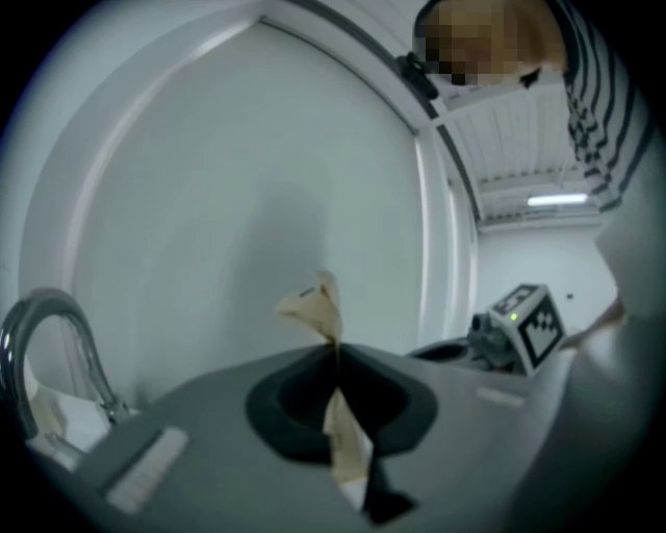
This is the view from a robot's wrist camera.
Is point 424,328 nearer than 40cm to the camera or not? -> no
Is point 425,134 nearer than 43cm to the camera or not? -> no
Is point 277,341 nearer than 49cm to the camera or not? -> yes
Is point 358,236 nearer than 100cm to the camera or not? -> yes
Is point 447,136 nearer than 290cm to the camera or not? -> yes
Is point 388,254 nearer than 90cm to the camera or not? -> yes
